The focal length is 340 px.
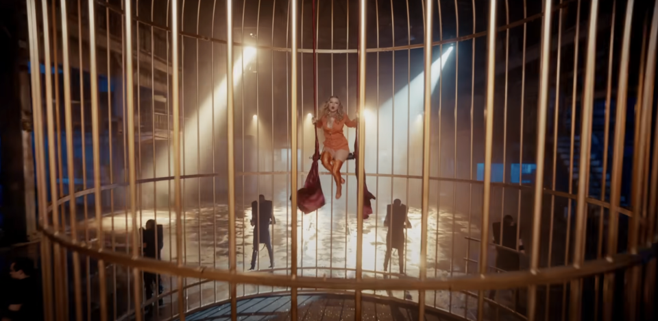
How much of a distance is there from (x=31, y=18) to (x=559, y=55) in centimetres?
252

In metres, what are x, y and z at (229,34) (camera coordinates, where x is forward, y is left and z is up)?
(0.93, 0.27, 0.34)

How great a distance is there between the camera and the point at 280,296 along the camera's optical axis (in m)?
3.37

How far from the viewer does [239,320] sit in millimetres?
2912

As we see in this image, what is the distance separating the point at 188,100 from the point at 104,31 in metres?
4.19

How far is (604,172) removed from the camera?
1712mm

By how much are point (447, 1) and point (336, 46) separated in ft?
10.9

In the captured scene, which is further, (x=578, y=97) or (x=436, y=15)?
(x=436, y=15)

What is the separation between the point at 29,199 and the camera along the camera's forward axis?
512 cm

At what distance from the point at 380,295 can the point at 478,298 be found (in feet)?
8.63

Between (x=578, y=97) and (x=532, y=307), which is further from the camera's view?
(x=578, y=97)

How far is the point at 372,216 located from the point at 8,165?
260 inches

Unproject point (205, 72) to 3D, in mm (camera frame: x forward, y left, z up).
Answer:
(10852, 3925, 2794)

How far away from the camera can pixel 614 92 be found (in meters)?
4.04

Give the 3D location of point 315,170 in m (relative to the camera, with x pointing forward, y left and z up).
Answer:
(2.63, 0.10, -0.08)

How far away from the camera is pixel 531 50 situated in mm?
6805

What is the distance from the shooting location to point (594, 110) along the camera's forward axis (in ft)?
14.7

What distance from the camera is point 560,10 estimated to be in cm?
221

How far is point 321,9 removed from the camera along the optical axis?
7.90 m

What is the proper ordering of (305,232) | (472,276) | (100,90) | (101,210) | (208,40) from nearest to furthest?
(472,276), (101,210), (208,40), (305,232), (100,90)

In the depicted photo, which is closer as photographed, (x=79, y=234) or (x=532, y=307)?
(x=532, y=307)

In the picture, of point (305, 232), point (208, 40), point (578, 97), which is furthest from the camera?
point (305, 232)

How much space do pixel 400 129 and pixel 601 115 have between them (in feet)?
23.5
